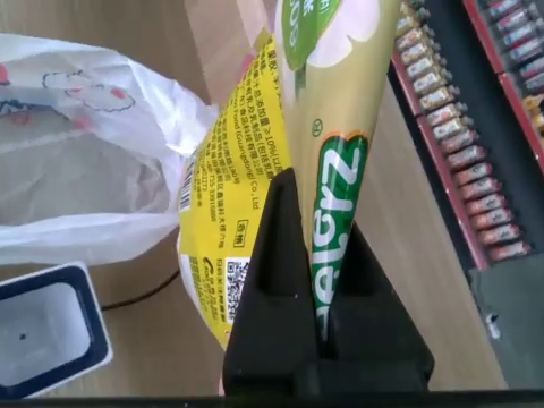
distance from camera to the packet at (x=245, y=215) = 0.149 metres
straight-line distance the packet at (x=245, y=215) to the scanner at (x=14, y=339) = 0.279 metres
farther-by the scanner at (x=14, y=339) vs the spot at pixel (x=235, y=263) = 0.157 metres
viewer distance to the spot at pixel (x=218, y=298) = 0.156 metres
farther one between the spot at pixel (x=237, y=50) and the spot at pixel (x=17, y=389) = the spot at pixel (x=237, y=50)
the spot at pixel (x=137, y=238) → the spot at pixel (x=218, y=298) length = 0.265 metres
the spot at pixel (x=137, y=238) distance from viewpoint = 0.392 metres
